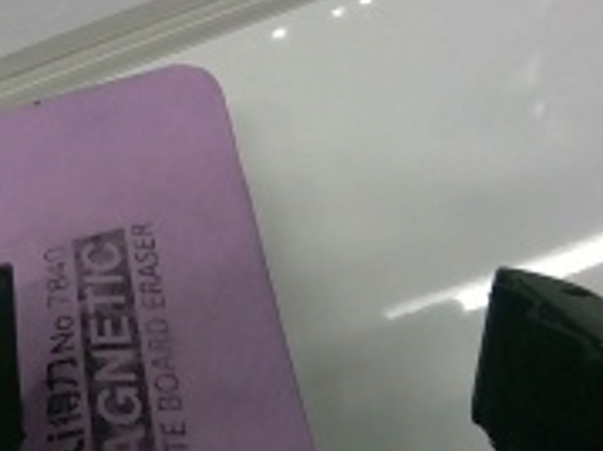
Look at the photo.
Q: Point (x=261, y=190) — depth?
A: Roughly 15.2cm
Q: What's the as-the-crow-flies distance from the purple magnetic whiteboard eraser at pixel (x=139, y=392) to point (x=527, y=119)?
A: Roughly 10.5cm
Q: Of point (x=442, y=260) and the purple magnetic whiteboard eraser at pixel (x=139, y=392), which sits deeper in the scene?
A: Point (x=442, y=260)
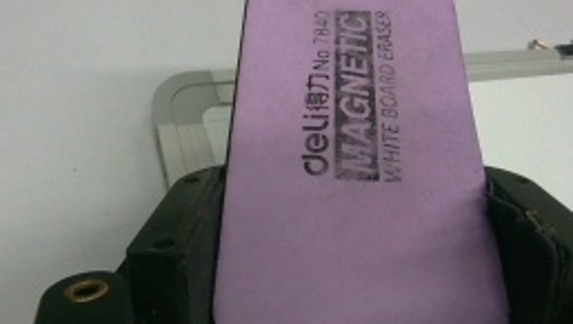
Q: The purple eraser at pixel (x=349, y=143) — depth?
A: Roughly 8.9cm
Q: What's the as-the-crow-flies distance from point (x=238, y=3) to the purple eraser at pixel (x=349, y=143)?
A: Roughly 17.4cm
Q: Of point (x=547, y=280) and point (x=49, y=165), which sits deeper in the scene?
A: Point (x=49, y=165)
